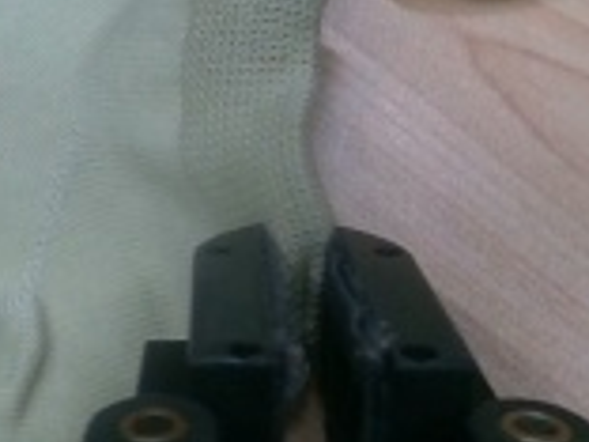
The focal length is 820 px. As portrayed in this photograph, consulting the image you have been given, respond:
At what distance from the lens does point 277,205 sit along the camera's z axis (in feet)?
0.319

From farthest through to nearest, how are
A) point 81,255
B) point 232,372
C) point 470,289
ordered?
point 470,289 → point 81,255 → point 232,372

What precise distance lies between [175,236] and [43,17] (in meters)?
0.055

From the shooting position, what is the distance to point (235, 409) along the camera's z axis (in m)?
0.074

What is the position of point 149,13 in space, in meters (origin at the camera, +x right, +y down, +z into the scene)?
(-0.019, -0.026, 0.103)

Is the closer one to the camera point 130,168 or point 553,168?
point 130,168

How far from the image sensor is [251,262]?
90mm

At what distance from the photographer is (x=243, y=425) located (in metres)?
0.075

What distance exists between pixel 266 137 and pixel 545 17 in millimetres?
61

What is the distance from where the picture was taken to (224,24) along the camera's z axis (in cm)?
9.8

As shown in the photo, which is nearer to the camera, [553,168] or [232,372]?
[232,372]

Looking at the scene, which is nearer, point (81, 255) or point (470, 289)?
point (81, 255)

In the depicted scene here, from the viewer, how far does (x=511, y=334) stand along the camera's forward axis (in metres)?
0.116

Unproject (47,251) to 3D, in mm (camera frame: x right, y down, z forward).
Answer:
(-30, 4, 97)

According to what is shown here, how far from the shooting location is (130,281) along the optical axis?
9.6 cm

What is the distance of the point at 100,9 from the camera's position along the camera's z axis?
0.434ft

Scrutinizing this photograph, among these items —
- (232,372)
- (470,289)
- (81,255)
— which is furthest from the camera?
(470,289)

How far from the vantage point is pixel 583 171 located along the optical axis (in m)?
0.125

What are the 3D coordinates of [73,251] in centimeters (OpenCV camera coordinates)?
(-2.7, 0.4, 9.8)

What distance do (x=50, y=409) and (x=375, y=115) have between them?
0.216 ft

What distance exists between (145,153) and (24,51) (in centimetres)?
4.2
